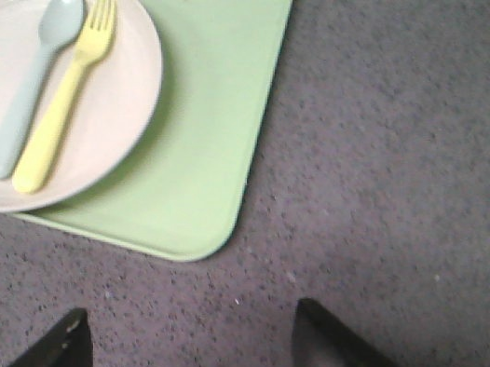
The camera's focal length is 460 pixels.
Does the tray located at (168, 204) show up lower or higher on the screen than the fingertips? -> Higher
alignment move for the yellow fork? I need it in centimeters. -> Left: 7.8 centimeters, then up: 6.9 centimeters
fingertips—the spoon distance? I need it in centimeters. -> ~31.7 centimeters
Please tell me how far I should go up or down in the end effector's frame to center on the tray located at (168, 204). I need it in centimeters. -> Down: 3.2 centimeters
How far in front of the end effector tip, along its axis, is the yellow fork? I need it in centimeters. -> ~27.7 centimeters
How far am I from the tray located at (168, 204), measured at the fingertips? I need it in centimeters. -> ~19.7 centimeters
